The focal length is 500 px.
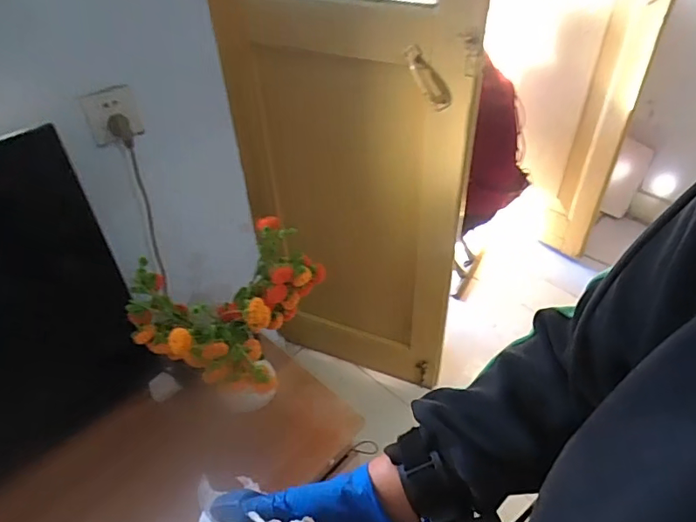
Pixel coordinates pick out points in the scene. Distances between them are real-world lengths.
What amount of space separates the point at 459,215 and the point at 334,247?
0.468 m

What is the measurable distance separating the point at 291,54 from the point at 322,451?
815mm

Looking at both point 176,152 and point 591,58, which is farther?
point 591,58

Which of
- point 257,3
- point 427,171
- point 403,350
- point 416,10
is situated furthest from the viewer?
point 403,350

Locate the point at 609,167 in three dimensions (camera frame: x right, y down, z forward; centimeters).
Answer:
(96.9, -34.7, 182.3)

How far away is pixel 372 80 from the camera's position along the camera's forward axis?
3.304ft

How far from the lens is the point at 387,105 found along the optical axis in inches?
41.31

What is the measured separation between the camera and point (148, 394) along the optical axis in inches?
42.21

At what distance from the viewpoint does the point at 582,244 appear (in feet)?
6.950

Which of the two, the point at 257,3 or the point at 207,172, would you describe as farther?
the point at 207,172

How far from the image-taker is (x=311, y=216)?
59.69 inches

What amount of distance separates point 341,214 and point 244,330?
2.085 ft

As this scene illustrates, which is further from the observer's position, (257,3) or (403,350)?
(403,350)

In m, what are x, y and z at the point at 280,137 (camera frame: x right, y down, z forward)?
(-0.169, -0.311, 1.292)

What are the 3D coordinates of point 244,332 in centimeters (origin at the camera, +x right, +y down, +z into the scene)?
(-17.9, 12.5, 88.7)

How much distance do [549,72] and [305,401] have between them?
4.512 feet

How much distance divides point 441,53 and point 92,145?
0.650m

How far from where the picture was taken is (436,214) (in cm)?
124.3

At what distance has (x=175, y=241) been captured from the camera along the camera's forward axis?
4.314ft

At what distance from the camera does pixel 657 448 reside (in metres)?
0.202

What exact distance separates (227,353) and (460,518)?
50.3 centimetres

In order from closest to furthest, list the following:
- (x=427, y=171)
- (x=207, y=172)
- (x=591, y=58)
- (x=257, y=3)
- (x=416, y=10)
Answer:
(x=416, y=10), (x=257, y=3), (x=427, y=171), (x=207, y=172), (x=591, y=58)

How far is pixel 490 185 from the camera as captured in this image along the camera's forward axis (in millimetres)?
1729
